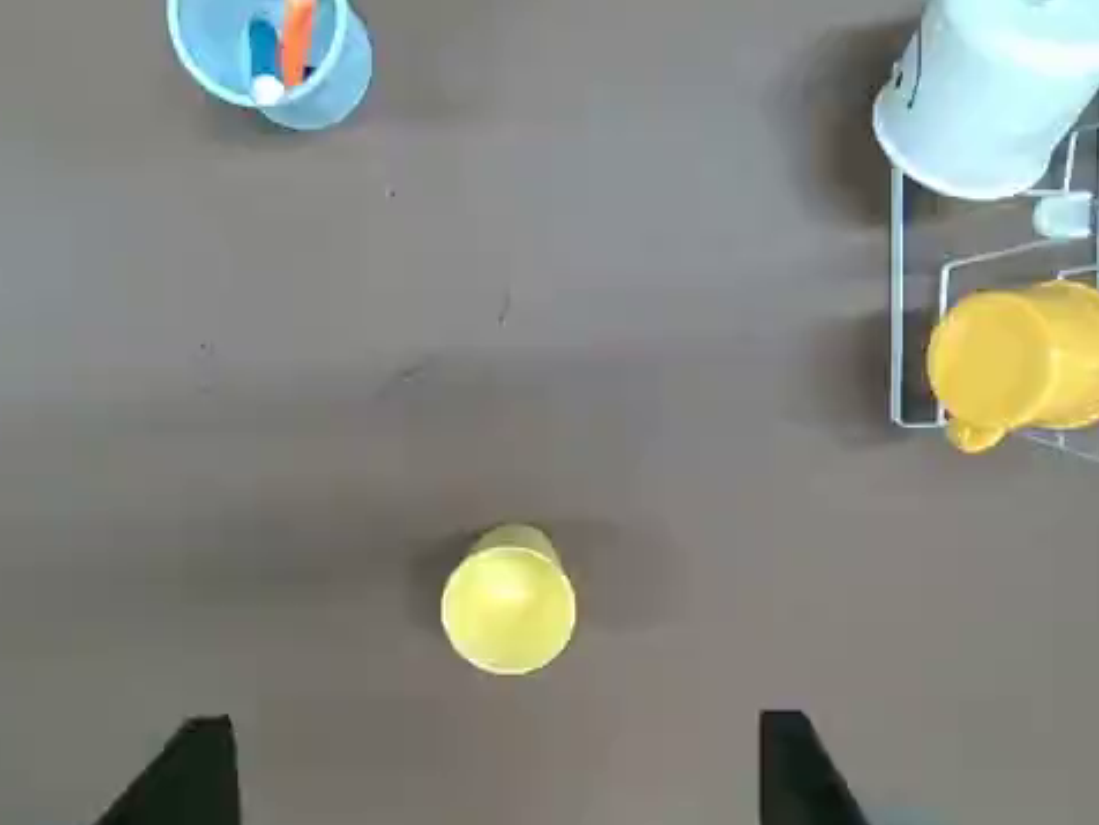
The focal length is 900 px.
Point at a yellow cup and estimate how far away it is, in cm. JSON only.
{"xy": [1042, 354], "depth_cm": 40.2}
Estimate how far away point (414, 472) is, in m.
0.582
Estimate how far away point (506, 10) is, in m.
0.539
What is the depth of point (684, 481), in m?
0.582
